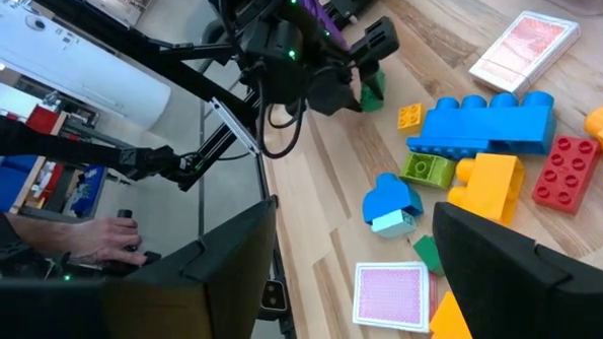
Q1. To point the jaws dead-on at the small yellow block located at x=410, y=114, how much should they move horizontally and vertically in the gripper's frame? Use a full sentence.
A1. The sideways and vertical offset from the gripper's axis to the small yellow block located at x=410, y=114 is 10.0cm right and 4.2cm down.

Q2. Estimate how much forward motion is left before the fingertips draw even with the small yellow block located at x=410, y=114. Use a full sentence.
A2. The approach depth from the fingertips to the small yellow block located at x=410, y=114 is about 32.8cm.

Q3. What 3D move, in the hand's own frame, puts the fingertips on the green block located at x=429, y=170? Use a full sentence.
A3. In the end effector's own frame, reaching the green block located at x=429, y=170 takes a move of 10.9cm right, 9.1cm down and 25.8cm forward.

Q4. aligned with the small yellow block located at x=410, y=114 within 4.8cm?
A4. no

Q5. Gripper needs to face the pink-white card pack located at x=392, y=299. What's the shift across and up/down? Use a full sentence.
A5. Getting the TCP in line with the pink-white card pack located at x=392, y=299 takes 6.0cm right and 20.5cm down.

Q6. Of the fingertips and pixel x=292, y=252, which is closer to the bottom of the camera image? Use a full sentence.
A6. Pixel x=292, y=252 is nearer the bottom of the camera image than the fingertips.

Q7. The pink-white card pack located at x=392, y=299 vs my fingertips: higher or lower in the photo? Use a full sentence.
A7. In the photo, the pink-white card pack located at x=392, y=299 appears lower than the fingertips.

